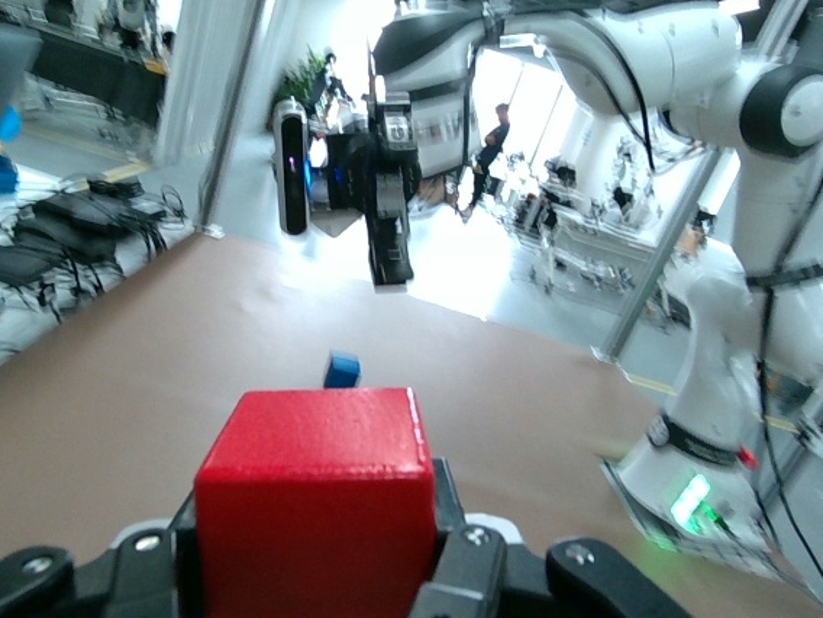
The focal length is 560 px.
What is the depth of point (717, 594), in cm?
76.3
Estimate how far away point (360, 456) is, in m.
0.12
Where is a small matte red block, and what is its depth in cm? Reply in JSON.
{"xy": [316, 479], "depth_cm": 11.6}
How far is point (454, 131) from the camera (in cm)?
46.8
